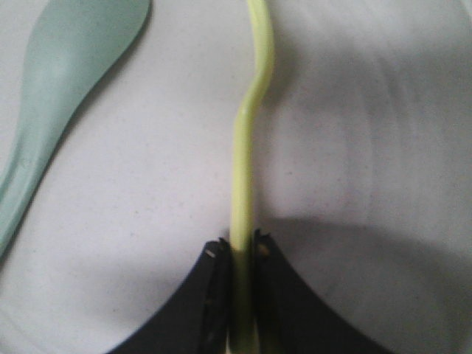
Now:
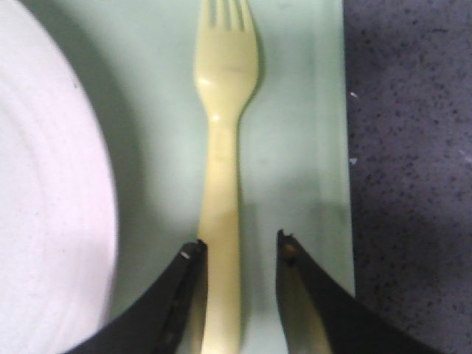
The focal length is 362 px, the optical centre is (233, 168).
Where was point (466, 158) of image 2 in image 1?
out of view
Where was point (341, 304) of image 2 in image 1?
on the gripper
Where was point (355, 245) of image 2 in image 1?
out of view
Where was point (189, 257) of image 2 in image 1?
on the gripper
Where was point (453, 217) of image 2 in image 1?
out of view
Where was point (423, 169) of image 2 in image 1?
out of view
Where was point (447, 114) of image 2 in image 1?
out of view
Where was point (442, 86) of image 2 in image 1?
out of view
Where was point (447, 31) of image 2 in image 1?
out of view
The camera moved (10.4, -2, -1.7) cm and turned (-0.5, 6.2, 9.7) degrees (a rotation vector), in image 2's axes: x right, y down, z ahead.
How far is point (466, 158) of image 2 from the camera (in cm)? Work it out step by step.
Match in image 1: out of view, so can't triangulate
Estimated depth ≈ 15.3 cm
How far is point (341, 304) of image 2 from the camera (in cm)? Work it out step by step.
Match in image 1: it moves with the camera, so can't triangulate
Estimated depth ≈ 7.6 cm
